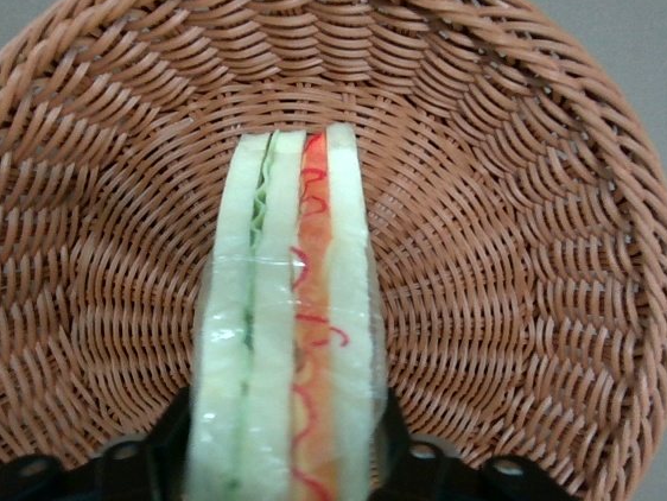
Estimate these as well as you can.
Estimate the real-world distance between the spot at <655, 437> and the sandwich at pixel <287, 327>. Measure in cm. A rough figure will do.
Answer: 15 centimetres
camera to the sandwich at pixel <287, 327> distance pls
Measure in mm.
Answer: 131 millimetres
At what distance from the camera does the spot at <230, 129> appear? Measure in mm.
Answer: 197 millimetres
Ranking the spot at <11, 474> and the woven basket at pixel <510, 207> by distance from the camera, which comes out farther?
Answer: The woven basket at pixel <510, 207>
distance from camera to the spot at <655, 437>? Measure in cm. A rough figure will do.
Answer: 18 centimetres
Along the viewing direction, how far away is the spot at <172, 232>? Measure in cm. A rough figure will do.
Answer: 21 centimetres
